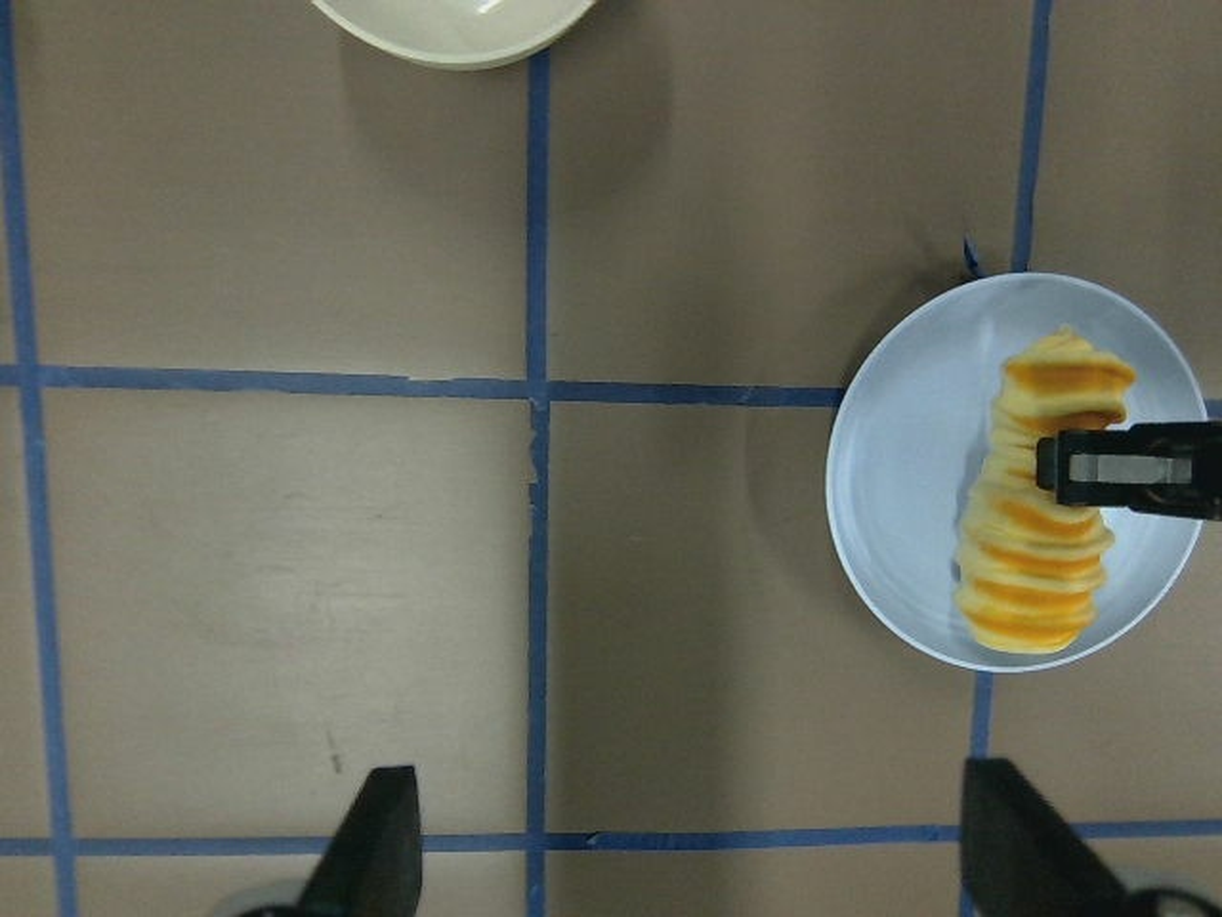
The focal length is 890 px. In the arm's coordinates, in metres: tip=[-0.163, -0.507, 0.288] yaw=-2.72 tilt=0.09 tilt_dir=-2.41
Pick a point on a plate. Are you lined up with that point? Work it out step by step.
Plate: pixel (909, 434)
Spot straight below the gripper: (598, 526)
Error right in the picture ≈ 0.160 m
Error up in the picture ≈ 0.042 m
Picture right, in the arm's axes = (cos(yaw), sin(yaw)) = (cos(-2.72), sin(-2.72)) = (-0.912, -0.409)
Picture up, in the arm's axes = (-sin(yaw), cos(yaw)) = (0.409, -0.912)
Move = error right · picture right + error up · picture up = 0.160 · (-0.912, -0.409) + 0.042 · (0.409, -0.912) = (-0.129, -0.104) m
New position = tip + move = (-0.163, -0.507) + (-0.129, -0.104) = (-0.292, -0.611) m
Distance to move = √((-0.129)² + (-0.104)²) = 0.166 m
Lined up (within 0.02 m)? 0.166 ≥ 0.02, so no
